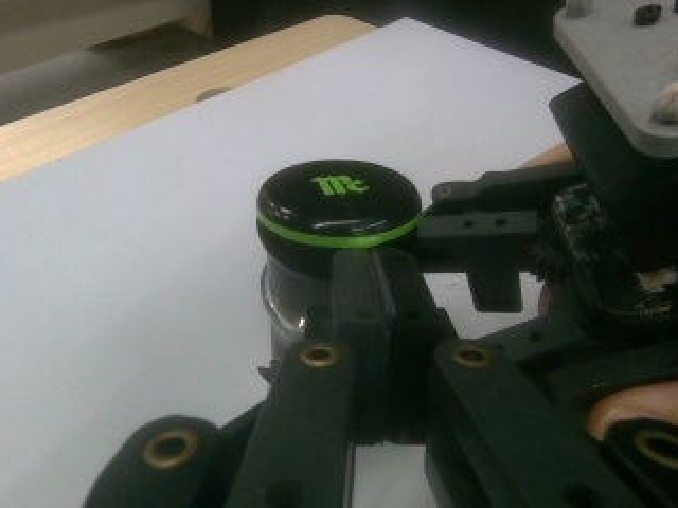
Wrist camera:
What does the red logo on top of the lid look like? The logo is green, not red, and looks like the letters "Mc".
Which is farther away in this picture, point (579, 102) or point (645, 106)? point (579, 102)
I wonder if the cap @ (337, 202) is further away from the camera than point (251, 231). no
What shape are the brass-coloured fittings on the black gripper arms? Round rings
Is it point (229, 365) or point (104, 155) that's closer to the camera? point (229, 365)
What's the z-distance of point (143, 128) from the camera? 32.4 centimeters
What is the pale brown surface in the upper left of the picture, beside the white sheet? A wooden tabletop
